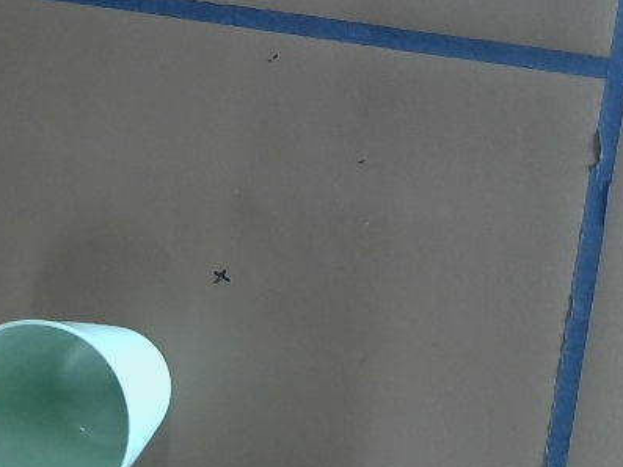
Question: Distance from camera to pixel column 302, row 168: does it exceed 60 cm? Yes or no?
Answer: No

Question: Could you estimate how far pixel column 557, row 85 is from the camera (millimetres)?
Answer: ~330 mm

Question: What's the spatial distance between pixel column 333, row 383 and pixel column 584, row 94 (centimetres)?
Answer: ~17.6 cm

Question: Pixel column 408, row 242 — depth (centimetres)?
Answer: ~33.5 cm

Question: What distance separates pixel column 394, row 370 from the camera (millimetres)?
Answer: ~333 mm

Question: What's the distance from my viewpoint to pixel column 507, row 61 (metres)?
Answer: ~0.332 m

